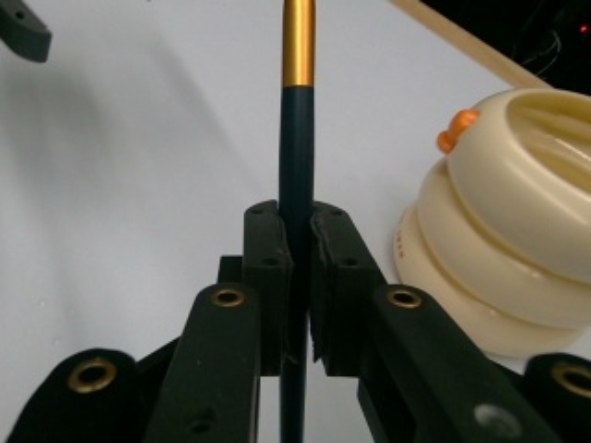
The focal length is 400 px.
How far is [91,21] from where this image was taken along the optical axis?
0.350 m

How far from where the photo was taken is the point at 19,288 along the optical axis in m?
0.183

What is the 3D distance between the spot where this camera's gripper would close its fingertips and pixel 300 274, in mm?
17

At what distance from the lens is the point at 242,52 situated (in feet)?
1.196

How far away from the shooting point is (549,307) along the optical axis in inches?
6.86

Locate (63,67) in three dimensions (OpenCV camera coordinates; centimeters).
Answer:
(-18.3, -12.2, 30.0)

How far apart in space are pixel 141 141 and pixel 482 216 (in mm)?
211

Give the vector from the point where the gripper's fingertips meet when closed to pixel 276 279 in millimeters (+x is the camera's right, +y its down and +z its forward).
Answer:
(-2, 4, -37)

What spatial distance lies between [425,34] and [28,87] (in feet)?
1.324

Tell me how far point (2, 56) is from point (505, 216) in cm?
35.9

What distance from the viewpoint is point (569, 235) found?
0.498 ft

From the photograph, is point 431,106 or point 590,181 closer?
point 590,181

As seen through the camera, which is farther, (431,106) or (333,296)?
(431,106)

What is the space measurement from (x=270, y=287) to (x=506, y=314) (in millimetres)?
153

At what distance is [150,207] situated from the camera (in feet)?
0.756

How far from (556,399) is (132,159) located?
0.251 metres

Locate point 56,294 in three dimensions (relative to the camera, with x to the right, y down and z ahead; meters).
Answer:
(-0.117, 0.036, 0.186)

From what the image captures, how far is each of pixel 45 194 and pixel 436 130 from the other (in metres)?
0.293

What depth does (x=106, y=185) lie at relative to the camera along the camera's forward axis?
0.769 feet

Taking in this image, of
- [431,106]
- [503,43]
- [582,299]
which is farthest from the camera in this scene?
[503,43]

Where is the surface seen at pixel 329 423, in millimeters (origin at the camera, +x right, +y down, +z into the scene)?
(14, 88, 176)

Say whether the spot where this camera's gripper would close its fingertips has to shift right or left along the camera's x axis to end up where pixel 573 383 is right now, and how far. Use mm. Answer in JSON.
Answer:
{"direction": "right", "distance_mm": 37}

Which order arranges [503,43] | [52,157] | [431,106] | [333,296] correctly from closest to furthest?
1. [333,296]
2. [52,157]
3. [431,106]
4. [503,43]

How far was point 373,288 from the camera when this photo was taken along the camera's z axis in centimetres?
7.1

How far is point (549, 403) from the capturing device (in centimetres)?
5.3

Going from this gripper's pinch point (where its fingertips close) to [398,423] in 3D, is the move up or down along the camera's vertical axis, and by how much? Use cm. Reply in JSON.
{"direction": "down", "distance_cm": 2.4}

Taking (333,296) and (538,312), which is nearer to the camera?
(333,296)
